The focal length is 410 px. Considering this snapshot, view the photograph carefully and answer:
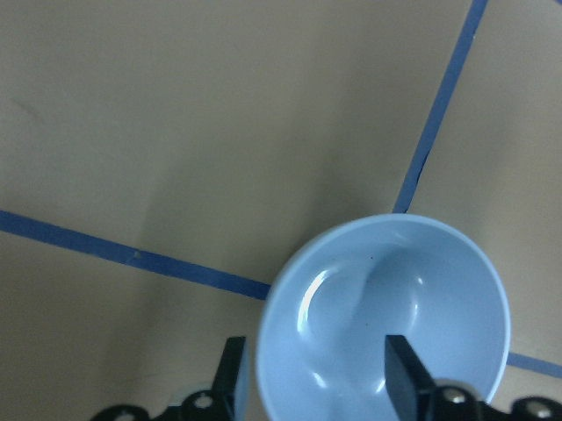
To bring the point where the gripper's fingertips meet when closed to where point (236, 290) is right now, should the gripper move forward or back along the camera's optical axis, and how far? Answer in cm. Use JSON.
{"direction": "forward", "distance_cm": 7.2}

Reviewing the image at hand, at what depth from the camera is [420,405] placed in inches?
4.60

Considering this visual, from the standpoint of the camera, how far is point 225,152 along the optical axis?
22.0 cm

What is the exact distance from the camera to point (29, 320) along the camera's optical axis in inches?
8.17

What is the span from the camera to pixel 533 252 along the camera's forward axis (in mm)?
282

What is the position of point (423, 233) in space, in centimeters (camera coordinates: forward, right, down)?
(21.0, 7.2, 1.1)

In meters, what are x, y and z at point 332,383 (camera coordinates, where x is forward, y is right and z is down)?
(0.233, 0.028, 0.098)

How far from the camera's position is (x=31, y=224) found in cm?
20.2

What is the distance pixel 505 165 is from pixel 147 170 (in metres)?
0.223

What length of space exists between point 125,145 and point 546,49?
0.268 meters

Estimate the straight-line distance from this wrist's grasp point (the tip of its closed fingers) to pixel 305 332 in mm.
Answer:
75

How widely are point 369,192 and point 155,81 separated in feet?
0.440

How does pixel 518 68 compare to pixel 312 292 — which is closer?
pixel 312 292

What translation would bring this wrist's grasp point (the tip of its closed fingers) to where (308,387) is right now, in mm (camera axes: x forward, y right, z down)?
(63, 1, 39)

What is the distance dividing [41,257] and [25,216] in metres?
0.022

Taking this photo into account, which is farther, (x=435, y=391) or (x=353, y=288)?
(x=353, y=288)

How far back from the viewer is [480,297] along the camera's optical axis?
0.220 metres

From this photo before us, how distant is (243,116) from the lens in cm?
22.0

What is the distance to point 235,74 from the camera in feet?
0.709

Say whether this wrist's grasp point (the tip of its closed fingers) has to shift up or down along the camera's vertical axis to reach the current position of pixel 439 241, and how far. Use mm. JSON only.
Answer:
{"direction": "up", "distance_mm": 42}

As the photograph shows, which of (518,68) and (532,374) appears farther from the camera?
(532,374)

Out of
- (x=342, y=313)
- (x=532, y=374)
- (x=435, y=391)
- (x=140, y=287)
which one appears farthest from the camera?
(x=532, y=374)

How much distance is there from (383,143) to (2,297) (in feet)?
0.725

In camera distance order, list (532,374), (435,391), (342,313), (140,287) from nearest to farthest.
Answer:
(435,391), (140,287), (342,313), (532,374)

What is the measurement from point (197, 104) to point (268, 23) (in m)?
0.058

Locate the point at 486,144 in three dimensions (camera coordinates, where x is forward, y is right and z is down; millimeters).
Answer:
(261, 130, -44)

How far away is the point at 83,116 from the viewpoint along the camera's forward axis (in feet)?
0.659
